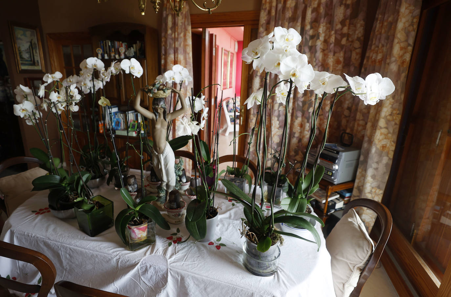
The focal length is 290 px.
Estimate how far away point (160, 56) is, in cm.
269.5
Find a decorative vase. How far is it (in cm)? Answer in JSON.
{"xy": [96, 217], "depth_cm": 111.9}
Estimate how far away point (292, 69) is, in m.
0.83
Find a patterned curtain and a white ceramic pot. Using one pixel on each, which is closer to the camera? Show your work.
Patterned curtain: pixel (177, 54), depth ≈ 254.1 cm
White ceramic pot: pixel (210, 229), depth ≈ 110.4 cm
Compare the depths: 110.4 < 254.1
Closer: white ceramic pot
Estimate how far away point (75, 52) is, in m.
2.98
